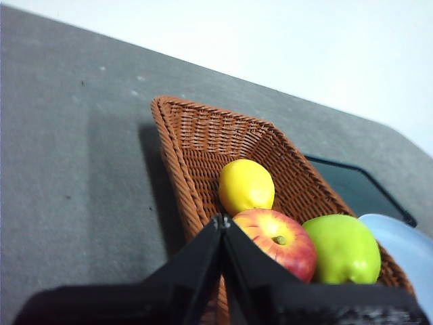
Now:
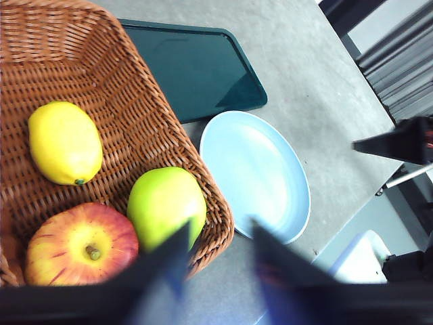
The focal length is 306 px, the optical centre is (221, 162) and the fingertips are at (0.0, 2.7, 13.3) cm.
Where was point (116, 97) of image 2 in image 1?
[276, 181]
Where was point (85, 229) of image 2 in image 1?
[271, 220]
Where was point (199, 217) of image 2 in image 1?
[376, 255]
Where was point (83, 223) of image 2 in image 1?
[270, 216]
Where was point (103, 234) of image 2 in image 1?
[286, 229]
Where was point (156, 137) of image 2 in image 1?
[314, 206]
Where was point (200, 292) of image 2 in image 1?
out of view
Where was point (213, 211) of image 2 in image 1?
[386, 274]
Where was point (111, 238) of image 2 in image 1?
[293, 233]
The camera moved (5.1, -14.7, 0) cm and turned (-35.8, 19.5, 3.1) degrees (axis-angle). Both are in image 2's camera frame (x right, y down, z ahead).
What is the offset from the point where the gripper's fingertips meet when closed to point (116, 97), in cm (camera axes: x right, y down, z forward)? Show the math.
In image 1: (276, 181)
Lens distortion: small
With the camera's turn undone = (276, 181) rotated by (35.8, -19.5, -3.1) degrees = (162, -34)
Shift in y = -34 - 97 = -131 px
Pixels from centre = -34 - 162 = -196 px
Depth = (focal length * move down - pixels from centre * move ahead) / shift = (306 * (-14.7) - (-196) * 0) / (-131) = (-4498.2 - 0) / (-131) = -4498.2 / (-131) = 34.3 cm
Right of the camera = (x - centre x) * depth / focal length = (116 - 221) * 34.3 / 306 = -11.8 cm
Down from the camera = (y - centre y) * depth / focal length = (97 - 162) * 34.3 / 306 = -7.3 cm
From the fingertips = (right, down, depth) - fingertips = (-11.8, -7.3, 34.3) - (0.0, 2.7, 13.3) = (-11.8, -10.0, 21.0) cm
Between the fingers? no
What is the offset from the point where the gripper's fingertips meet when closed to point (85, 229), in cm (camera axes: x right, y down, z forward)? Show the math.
In image 1: (271, 220)
Lens distortion: small
With the camera's turn undone = (271, 220) rotated by (35.8, -19.5, -3.1) degrees = (159, 17)
Shift in y = 17 - 229 = -212 px
Pixels from centre = 17 - 162 = -145 px
Depth = (focal length * move down - pixels from centre * move ahead) / shift = (306 * (-14.7) - (-145) * 0) / (-212) = (-4498.2 - 0) / (-212) = -4498.2 / (-212) = 21.2 cm
Right of the camera = (x - centre x) * depth / focal length = (85 - 221) * 21.2 / 306 = -9.4 cm
Down from the camera = (y - centre y) * depth / focal length = (229 - 162) * 21.2 / 306 = 4.6 cm
From the fingertips = (right, down, depth) - fingertips = (-9.4, 4.6, 21.2) - (0.0, 2.7, 13.3) = (-9.4, 1.9, 7.9) cm
Between the fingers? no
